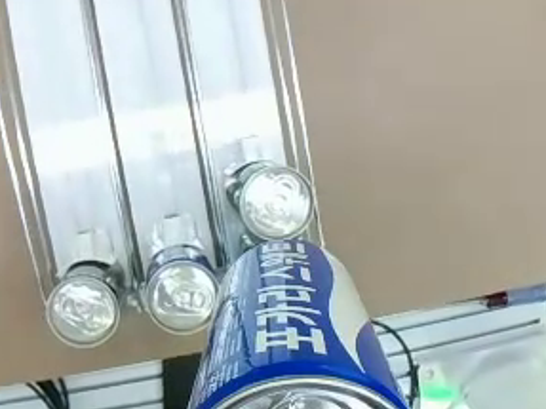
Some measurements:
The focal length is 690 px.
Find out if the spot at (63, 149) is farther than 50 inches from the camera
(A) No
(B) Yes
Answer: A
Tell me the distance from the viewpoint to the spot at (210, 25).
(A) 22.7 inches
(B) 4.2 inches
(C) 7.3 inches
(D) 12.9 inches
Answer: A
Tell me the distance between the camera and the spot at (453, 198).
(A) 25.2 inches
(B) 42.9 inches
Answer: A
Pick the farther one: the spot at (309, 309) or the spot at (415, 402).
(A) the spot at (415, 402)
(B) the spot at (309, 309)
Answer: A
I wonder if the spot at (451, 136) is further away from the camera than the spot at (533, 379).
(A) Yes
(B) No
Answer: B
